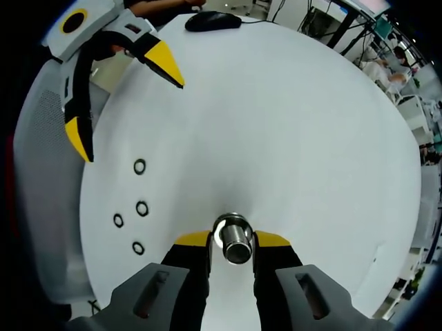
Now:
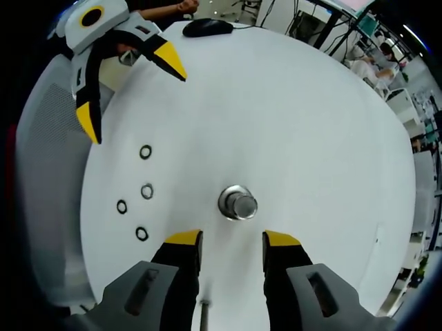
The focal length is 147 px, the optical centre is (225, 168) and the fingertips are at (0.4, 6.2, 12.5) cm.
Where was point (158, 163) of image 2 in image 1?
[153, 177]
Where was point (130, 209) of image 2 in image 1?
[126, 223]
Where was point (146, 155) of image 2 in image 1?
[140, 170]
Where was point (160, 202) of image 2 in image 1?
[156, 217]
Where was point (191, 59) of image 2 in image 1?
[192, 58]
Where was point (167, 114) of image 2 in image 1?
[163, 123]
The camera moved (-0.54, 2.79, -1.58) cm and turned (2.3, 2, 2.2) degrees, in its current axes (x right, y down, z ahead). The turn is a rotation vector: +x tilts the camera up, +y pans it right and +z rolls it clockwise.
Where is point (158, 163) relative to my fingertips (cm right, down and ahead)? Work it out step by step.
Same point in image 1: (153, 177)
Lens distortion: too large to triangulate
Depth ≈ 16.1 cm
Right of the camera ≈ -8.0 cm
Down from the camera ≈ -0.7 cm
From the fingertips = (right, down, depth) − fingertips = (-8.0, -0.7, 16.1) − (0.4, 6.2, 12.5) = (-8.4, -6.9, 3.6) cm
Between the fingers? no
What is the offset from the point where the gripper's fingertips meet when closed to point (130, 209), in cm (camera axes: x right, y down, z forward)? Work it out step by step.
Same point in image 1: (126, 223)
Lens distortion: too large to triangulate
Depth ≈ 14.9 cm
Right of the camera ≈ -11.8 cm
Down from the camera ≈ 5.0 cm
From the fingertips = (right, down, depth) − fingertips = (-11.8, 5.0, 14.9) − (0.4, 6.2, 12.5) = (-12.2, -1.2, 2.4) cm
Between the fingers? no
